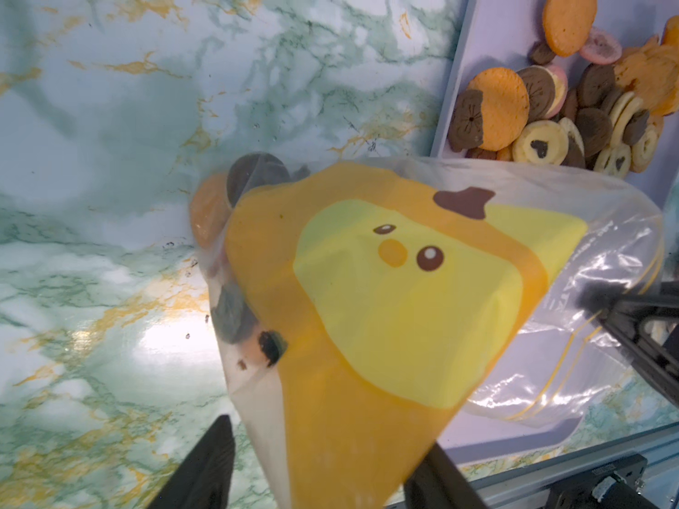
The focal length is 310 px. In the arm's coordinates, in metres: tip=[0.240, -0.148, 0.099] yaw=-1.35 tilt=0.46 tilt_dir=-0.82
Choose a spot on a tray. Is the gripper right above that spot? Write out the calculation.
Tray: pixel (502, 29)
Spot straight below the gripper: (248, 314)
Gap right in the image ≈ 0.162 m
Gap up in the image ≈ 0.154 m
Image right, in the arm's axes = (cos(yaw), sin(yaw)) = (cos(-1.35), sin(-1.35)) = (0.219, -0.976)
Image up, in the arm's axes = (-sin(yaw), cos(yaw)) = (0.976, 0.219)
Move = gap right · image right + gap up · image up = 0.162 · (0.219, -0.976) + 0.154 · (0.976, 0.219) = (0.186, -0.124) m
Target = tip + move = (0.240, -0.148) + (0.186, -0.124) = (0.426, -0.272) m
Length of the move = √(0.186² + (-0.124)²) = 0.224 m
Lined up (within 0.02 m)? 0.224 ≥ 0.02, so no
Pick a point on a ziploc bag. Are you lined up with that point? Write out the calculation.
Ziploc bag: pixel (420, 252)
Spot straight below the gripper: (248, 314)
Gap right in the image ≈ 0.024 m
Gap up in the image ≈ 0.054 m
Image right, in the arm's axes = (cos(yaw), sin(yaw)) = (cos(-1.35), sin(-1.35)) = (0.219, -0.976)
Image up, in the arm's axes = (-sin(yaw), cos(yaw)) = (0.976, 0.219)
Move = gap right · image right + gap up · image up = 0.024 · (0.219, -0.976) + 0.054 · (0.976, 0.219) = (0.058, -0.012) m
Target = tip + move = (0.240, -0.148) + (0.058, -0.012) = (0.298, -0.160) m
Length of the move = √(0.058² + (-0.012)²) = 0.059 m
Lined up (within 0.02 m)? 0.059 ≥ 0.02, so no
